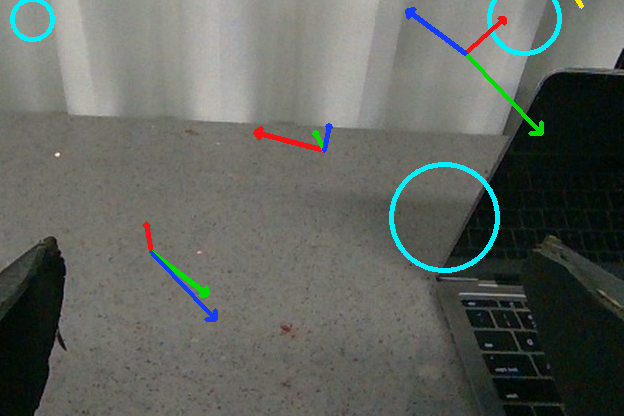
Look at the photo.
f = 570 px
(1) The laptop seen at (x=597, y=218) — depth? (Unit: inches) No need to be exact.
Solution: 15
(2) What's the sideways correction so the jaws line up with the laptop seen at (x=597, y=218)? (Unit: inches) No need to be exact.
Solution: right 9
